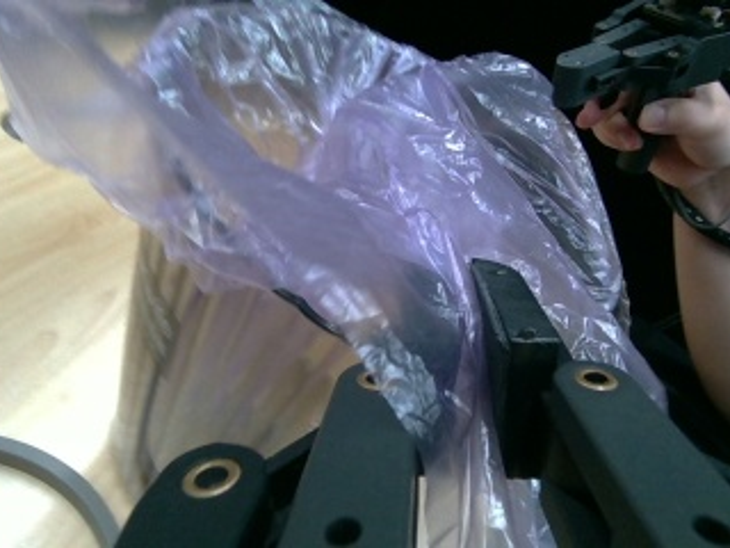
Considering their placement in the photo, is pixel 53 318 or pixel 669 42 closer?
pixel 669 42

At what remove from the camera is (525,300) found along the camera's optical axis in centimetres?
8.8

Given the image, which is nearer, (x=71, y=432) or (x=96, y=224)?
(x=71, y=432)

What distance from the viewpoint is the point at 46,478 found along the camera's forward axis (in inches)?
11.51

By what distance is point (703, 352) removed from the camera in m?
0.435

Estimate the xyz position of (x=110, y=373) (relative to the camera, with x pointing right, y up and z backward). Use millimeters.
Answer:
(-170, -67, -349)

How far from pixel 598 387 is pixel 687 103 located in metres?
0.312

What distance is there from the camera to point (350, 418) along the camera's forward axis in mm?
70

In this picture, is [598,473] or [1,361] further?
[1,361]

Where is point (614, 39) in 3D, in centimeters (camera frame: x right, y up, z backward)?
(14.7, 13.8, -27.8)

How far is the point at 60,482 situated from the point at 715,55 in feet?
1.451

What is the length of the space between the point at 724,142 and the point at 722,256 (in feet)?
0.355

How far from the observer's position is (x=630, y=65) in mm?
261

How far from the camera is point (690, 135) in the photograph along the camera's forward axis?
318mm

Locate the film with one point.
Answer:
(386, 229)

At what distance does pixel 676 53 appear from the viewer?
257mm

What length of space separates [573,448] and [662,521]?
0.055 ft

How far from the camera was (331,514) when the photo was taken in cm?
5.3
